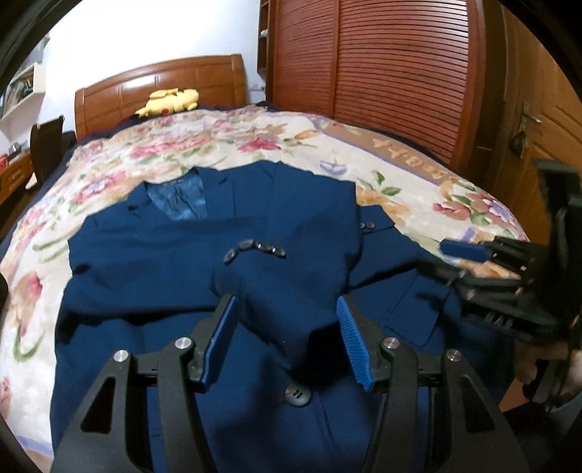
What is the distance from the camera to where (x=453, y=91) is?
1.500 feet

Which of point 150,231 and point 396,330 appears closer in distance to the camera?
point 396,330

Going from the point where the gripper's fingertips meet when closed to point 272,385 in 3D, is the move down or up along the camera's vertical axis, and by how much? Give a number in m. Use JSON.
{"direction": "down", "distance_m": 0.067}

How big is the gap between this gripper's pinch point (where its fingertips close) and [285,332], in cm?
2.2

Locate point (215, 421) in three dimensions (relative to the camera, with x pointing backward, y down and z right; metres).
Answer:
(-0.108, 0.121, -0.049)

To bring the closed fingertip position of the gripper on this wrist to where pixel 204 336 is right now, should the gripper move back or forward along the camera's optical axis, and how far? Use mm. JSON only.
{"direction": "back", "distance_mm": 52}

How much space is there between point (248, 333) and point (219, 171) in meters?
0.38

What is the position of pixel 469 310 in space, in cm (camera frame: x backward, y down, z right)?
(-10.3, 4.3, 11.5)

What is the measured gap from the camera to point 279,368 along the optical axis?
14.6 cm

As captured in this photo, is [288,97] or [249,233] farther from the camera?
[288,97]

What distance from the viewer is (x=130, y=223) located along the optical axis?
0.924 feet

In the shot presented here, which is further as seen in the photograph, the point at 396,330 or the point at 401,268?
the point at 401,268

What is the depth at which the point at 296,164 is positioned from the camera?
506 millimetres

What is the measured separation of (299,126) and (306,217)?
0.61 meters

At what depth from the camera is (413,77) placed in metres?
0.55

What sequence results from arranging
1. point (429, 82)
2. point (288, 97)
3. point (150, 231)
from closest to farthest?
point (150, 231) < point (429, 82) < point (288, 97)

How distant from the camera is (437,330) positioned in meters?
0.16

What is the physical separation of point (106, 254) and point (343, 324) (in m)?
0.27

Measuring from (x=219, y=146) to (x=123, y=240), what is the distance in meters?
0.51

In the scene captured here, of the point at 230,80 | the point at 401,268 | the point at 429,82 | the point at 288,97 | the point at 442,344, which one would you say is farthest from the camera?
the point at 230,80

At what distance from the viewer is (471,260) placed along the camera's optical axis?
162mm

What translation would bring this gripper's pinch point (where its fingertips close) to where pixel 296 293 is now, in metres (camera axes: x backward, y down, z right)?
(-0.026, 0.002, 0.005)

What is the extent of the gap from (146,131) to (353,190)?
1358 mm

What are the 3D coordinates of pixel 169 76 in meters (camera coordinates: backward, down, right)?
(-1.180, -1.269, -0.925)

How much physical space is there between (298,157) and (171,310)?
19.21 inches

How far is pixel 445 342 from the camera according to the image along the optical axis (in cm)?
14.9

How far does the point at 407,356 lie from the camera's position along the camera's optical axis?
0.211 feet
